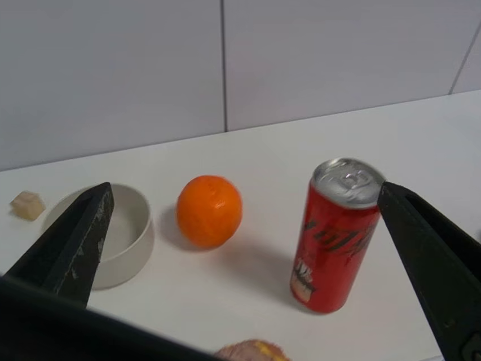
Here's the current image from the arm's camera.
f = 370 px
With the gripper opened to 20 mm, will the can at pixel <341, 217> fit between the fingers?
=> No.
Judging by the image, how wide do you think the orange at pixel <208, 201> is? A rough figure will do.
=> Approx. 69 mm.
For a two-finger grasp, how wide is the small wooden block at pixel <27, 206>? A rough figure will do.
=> Approx. 36 mm.
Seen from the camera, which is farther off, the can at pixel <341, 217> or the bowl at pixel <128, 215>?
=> The bowl.
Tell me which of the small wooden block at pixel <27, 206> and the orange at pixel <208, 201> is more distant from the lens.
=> The small wooden block.
